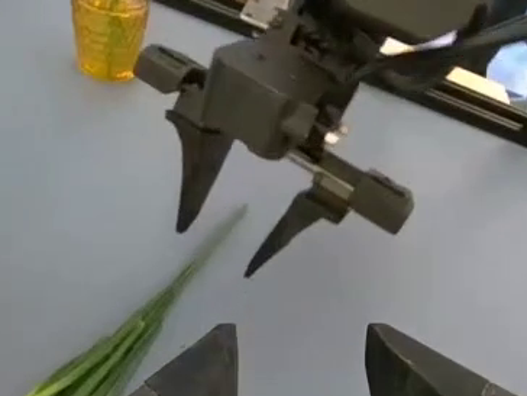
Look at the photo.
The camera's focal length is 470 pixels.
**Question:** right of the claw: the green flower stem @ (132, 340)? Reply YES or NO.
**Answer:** NO

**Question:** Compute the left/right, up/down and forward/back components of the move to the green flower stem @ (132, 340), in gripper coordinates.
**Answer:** 9.4 centimetres to the left, 9.6 centimetres down and 17.6 centimetres forward

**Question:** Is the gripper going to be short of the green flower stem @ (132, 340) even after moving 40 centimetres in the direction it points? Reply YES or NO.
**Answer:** NO

